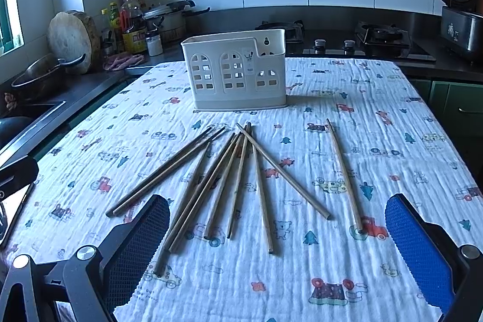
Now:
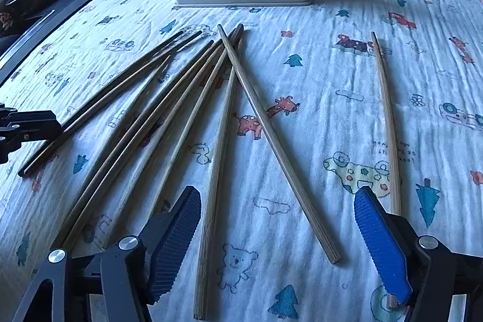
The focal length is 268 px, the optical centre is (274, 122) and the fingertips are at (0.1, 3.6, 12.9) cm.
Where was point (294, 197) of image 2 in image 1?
[303, 197]
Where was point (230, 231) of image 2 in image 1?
[275, 215]
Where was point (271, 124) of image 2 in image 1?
[283, 170]
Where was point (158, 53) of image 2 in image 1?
[199, 141]
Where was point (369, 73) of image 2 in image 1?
[327, 141]
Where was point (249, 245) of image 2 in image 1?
[286, 219]
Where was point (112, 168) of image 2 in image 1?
[196, 202]
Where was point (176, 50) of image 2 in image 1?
[211, 139]
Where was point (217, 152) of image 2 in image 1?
[259, 186]
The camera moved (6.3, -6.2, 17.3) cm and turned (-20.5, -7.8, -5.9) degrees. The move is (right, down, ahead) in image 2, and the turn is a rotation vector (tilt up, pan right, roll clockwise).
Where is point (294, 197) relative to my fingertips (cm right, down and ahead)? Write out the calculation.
Same point in image 1: (303, 197)
Lens distortion: small
With the camera's turn undone = (303, 197) rotated by (20.5, 7.8, 5.9) degrees = (336, 104)
Parallax in y = 104 - 197 = -93 px
Pixels from centre = 104 - 122 = -18 px
Depth = (focal length · move down - pixels from centre · move ahead) / parallax = (268 · (-6.2) - (-18) · 17.3) / (-93) = (-1661.6 - (-311.4)) / (-93) = -1350.2 / (-93) = 14.5 cm
Right of the camera = (x - centre x) · depth / focal length = (294 - 274) · 14.5 / 268 = 1.1 cm
Down from the camera = (y - centre y) · depth / focal length = (197 - 122) · 14.5 / 268 = 4.1 cm
From the fingertips = (right, down, depth) - fingertips = (1.1, 4.1, 14.5) - (0.1, 3.6, 12.9) = (1.0, 0.5, 1.6) cm
Would closing now pinch that exact spot? maybe
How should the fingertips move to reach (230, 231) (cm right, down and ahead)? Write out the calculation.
Same point in image 1: (275, 215)
Lens distortion: small
With the camera's turn undone = (275, 215) rotated by (20.5, 7.8, 5.9) degrees = (307, 117)
Parallax in y = 117 - 231 = -114 px
Pixels from centre = 117 - 122 = -5 px
Depth = (focal length · move down - pixels from centre · move ahead) / parallax = (268 · (-6.2) - (-5) · 17.3) / (-114) = (-1661.6 - (-86.5)) / (-114) = -1575.1 / (-114) = 13.8 cm
Right of the camera ≈ -2.5 cm
Down from the camera ≈ 6.0 cm
From the fingertips = (right, down, depth) - fingertips = (-2.5, 6.0, 13.8) - (0.1, 3.6, 12.9) = (-2.6, 2.4, 0.9) cm
Would closing now pinch that exact spot? no
